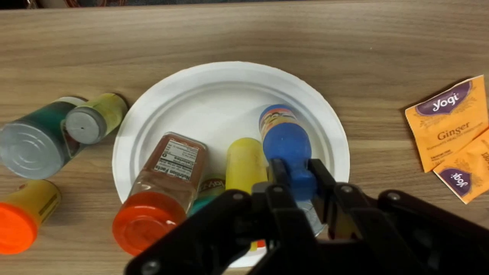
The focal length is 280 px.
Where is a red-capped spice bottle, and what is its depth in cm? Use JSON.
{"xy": [178, 158], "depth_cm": 22.3}
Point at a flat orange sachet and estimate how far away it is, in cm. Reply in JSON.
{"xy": [445, 131], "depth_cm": 25.8}
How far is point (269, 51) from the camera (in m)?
0.235
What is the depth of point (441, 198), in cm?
29.7
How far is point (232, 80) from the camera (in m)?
0.222
